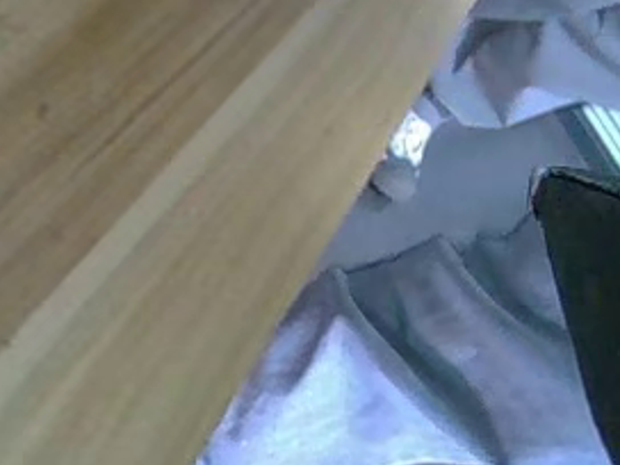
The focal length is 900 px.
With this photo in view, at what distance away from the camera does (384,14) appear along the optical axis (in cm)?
34.0

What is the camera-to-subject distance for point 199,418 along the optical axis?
22.5cm

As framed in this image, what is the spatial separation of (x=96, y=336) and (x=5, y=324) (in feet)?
0.079

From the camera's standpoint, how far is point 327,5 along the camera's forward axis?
0.313 metres

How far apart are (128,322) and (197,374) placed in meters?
0.024

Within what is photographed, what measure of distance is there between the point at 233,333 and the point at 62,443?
6.0cm

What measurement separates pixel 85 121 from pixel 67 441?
3.02 inches

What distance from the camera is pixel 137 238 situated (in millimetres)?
223

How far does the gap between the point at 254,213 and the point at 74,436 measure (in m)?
0.086

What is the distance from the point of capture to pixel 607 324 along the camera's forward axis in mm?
97

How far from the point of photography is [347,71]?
1.024 feet

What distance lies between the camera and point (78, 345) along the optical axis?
0.203 meters

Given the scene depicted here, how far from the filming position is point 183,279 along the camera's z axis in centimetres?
23.1

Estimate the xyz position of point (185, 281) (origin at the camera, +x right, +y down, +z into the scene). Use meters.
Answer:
(-0.032, 0.012, 0.232)

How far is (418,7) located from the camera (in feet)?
1.185

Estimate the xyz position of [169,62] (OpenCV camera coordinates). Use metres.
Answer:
(-0.039, -0.048, 0.247)

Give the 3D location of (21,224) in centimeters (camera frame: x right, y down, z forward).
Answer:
(-6.5, -0.1, 19.8)

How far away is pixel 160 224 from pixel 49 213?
1.33 inches
